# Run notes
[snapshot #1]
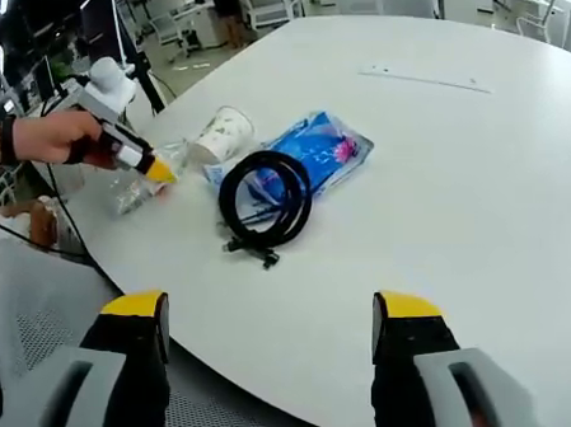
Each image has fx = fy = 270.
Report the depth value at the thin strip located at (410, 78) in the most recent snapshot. Approximately 46.2cm.
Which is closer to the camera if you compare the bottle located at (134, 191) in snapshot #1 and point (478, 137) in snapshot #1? Point (478, 137) in snapshot #1.
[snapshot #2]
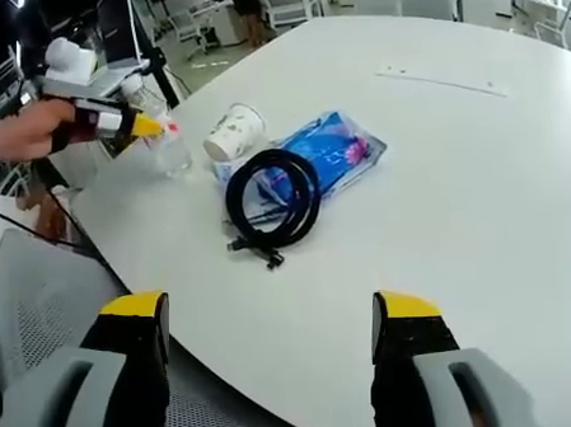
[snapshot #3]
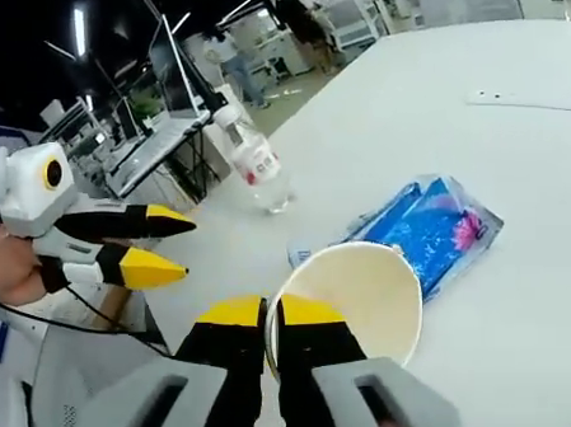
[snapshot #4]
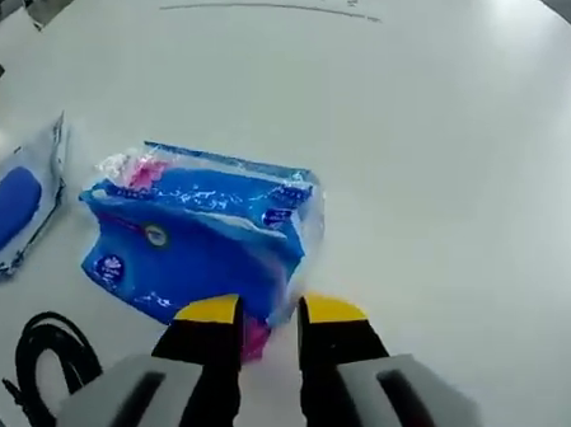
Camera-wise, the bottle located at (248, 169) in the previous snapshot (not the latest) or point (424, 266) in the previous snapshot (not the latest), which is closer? Point (424, 266) in the previous snapshot (not the latest).
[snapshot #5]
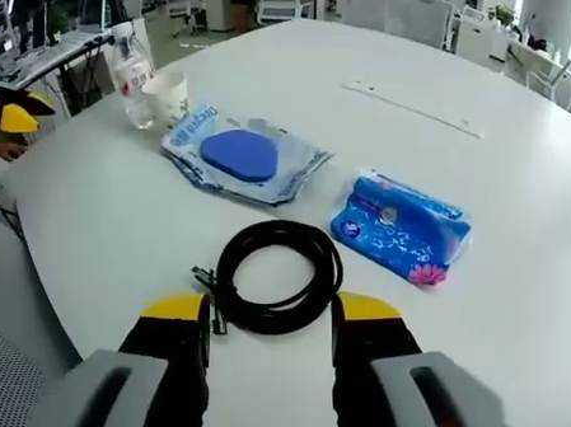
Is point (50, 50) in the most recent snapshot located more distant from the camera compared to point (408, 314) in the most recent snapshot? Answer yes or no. Yes.
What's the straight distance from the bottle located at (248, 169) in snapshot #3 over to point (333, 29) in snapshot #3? Approximately 281.0cm.
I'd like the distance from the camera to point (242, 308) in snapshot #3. Approximately 9.6cm.
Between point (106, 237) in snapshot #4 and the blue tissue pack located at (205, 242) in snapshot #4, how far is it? Approximately 7.7cm.
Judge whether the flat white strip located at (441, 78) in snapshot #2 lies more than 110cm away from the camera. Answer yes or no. No.
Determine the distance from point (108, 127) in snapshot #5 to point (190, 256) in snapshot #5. Approximately 34.2cm.
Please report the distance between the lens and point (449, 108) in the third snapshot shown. Approximately 38.3cm.
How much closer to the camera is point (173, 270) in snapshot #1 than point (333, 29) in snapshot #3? 206.0cm.
